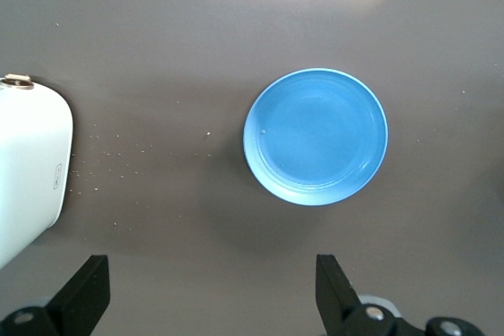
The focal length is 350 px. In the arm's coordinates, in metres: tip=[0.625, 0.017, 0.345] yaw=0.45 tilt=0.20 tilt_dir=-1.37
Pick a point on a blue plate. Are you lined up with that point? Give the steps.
Blue plate: at (316, 130)
Spot straight below the gripper: (240, 104)
Offset right in the picture ≈ 0.109 m
Offset up in the picture ≈ -0.038 m
Picture right, in the arm's axes = (cos(yaw), sin(yaw)) = (cos(0.45), sin(0.45)) = (0.900, 0.435)
Picture up, in the arm's axes = (-sin(yaw), cos(yaw)) = (-0.435, 0.900)
Move = offset right × picture right + offset up × picture up = 0.109 × (0.900, 0.435) + (-0.038) × (-0.435, 0.900) = (0.115, 0.013) m
Target = tip + move = (0.625, 0.017) + (0.115, 0.013) = (0.740, 0.030) m
Distance to move = √(0.115² + 0.013²) = 0.116 m
Lined up (within 0.02 m)? 0.116 ≥ 0.02, so no
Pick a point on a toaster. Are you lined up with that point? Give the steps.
Toaster: at (8, 128)
Spot straight below the gripper: (240, 104)
Offset right in the picture ≈ -0.246 m
Offset up in the picture ≈ 0.006 m, after correcting for the viewing angle (in raw pixels, the point is below the landing spot)
Picture right, in the arm's axes = (cos(yaw), sin(yaw)) = (cos(0.45), sin(0.45)) = (0.900, 0.435)
Picture up, in the arm's axes = (-sin(yaw), cos(yaw)) = (-0.435, 0.900)
Move = offset right × picture right + offset up × picture up = -0.246 × (0.900, 0.435) + 0.006 × (-0.435, 0.900) = (-0.224, -0.102) m
Target = tip + move = (0.625, 0.017) + (-0.224, -0.102) = (0.401, -0.085) m
Distance to move = √((-0.224)² + (-0.102)²) = 0.246 m
Lined up (within 0.02 m)? 0.246 ≥ 0.02, so no
